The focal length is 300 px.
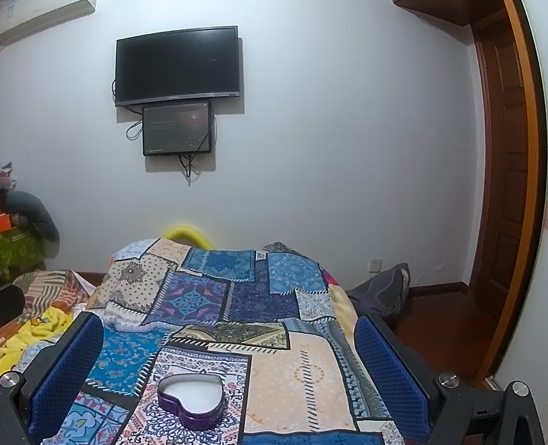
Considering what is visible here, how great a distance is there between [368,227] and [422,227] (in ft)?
1.425

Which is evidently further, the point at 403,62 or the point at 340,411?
the point at 403,62

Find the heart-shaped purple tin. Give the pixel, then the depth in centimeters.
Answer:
(190, 400), 36.4 centimeters

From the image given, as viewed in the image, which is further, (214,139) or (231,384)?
(214,139)

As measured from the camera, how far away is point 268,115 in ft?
5.396

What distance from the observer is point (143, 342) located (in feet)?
1.799

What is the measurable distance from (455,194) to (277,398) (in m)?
2.003

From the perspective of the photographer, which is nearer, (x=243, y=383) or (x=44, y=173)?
(x=243, y=383)

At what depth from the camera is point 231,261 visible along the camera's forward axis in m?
1.102

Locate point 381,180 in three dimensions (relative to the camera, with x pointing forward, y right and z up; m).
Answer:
(1.791, 0.681, 0.265)

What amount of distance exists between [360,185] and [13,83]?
8.342 feet

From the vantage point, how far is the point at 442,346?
4.622 feet

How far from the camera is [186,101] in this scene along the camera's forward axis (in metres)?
1.531

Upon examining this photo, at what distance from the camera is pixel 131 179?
164.4cm

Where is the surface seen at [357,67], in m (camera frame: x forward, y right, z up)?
(1.625, 0.546, 0.943)

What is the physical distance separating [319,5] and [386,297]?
180.8 cm

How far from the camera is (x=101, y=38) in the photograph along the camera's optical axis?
141.8cm

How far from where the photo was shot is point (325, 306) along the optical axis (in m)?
0.871
